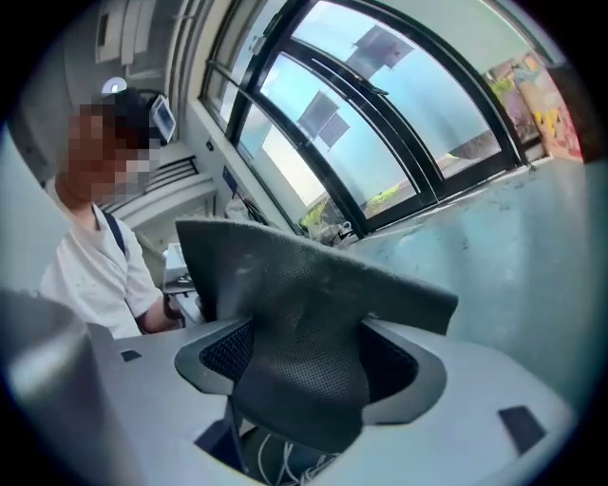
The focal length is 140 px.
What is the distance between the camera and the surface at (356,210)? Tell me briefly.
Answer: Along the camera's viewing axis, the surface at (356,210) is 4.8 feet out.
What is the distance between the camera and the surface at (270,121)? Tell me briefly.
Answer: Along the camera's viewing axis, the surface at (270,121) is 5.0 feet out.
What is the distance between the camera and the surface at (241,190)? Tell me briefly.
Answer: Along the camera's viewing axis, the surface at (241,190) is 6.7 feet out.
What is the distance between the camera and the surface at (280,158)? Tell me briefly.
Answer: Along the camera's viewing axis, the surface at (280,158) is 5.7 feet out.
